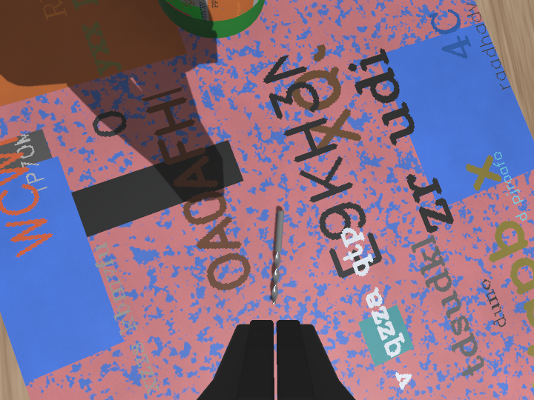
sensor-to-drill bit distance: 16.5 cm.
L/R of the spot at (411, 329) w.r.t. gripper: Right.
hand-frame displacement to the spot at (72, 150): 10.9 cm left / 7.3 cm up / 6.8 cm forward.
